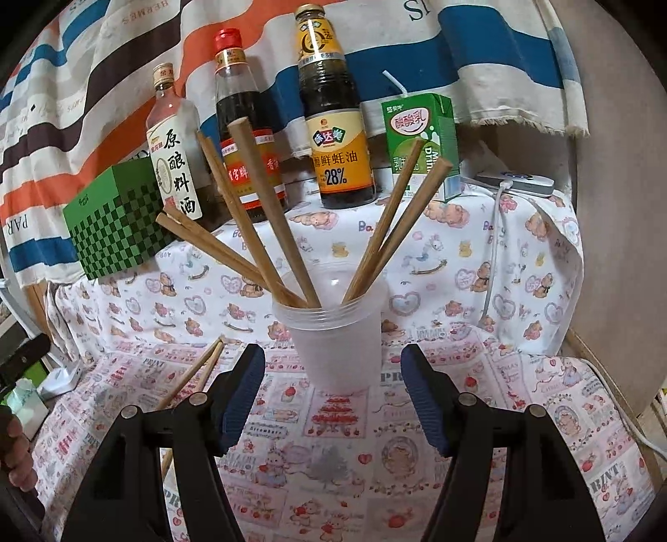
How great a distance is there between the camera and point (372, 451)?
0.165 meters

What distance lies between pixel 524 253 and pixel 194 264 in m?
0.385

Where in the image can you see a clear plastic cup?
(338, 346)

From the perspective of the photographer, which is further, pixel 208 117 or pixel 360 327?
pixel 208 117

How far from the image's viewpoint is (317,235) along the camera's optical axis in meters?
0.246

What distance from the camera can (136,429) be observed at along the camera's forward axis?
0.052 metres

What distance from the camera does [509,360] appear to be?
19.7cm

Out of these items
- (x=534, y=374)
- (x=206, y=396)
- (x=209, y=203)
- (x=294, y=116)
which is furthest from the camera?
(x=209, y=203)

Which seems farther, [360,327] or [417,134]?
[417,134]

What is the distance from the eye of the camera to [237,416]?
74 mm

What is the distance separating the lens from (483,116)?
0.490 ft

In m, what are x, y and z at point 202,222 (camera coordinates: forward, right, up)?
(0.283, -0.163, 0.073)

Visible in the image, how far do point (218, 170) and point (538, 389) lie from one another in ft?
1.079

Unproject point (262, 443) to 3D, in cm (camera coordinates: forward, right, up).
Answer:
(18.3, -6.2, -14.0)

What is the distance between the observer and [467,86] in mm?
147

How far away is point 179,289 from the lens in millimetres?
293

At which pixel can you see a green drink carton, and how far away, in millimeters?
(411, 122), 205 millimeters

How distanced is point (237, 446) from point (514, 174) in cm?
40.9

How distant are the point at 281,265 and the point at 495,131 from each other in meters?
0.353
